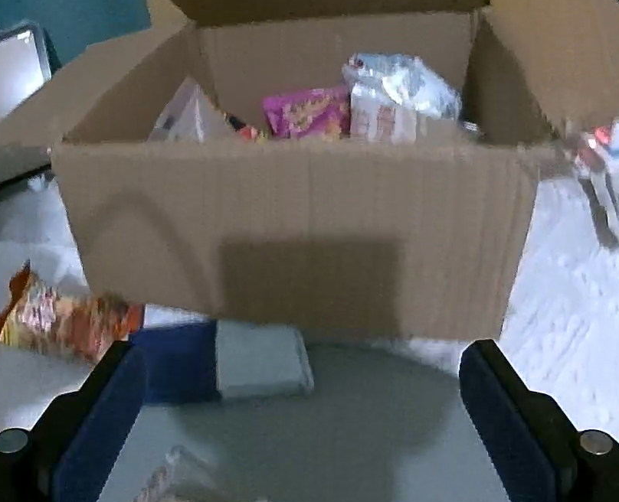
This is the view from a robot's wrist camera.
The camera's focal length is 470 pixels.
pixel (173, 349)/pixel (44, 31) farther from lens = pixel (44, 31)
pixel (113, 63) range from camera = 34.6 cm
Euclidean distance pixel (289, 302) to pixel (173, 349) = 7.5 cm
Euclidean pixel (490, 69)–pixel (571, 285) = 16.9 cm
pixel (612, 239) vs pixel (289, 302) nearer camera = pixel (289, 302)
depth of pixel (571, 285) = 28.4 cm
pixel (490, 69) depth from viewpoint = 31.6 cm
